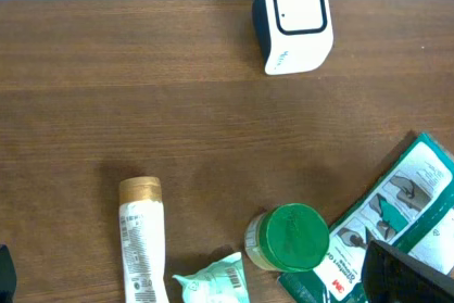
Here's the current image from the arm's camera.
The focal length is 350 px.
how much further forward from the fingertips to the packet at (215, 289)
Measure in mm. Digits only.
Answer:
189
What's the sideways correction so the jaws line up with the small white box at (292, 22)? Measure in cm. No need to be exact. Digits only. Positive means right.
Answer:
13
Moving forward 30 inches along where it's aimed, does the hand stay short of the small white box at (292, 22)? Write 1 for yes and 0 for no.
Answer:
0
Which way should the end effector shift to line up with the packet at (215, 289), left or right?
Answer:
right
